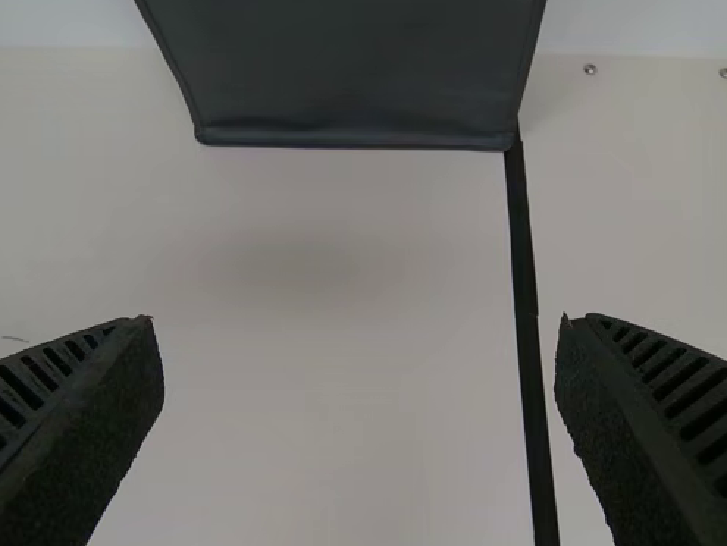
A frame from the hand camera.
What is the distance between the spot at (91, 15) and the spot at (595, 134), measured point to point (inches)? 19.9 in
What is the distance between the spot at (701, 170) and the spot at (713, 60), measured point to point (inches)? 5.8 in
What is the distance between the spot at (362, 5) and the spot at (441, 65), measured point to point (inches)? 3.2 in
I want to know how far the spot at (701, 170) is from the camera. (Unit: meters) 0.517 m
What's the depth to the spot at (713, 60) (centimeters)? 57.8 cm
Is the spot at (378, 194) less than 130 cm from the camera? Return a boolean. true
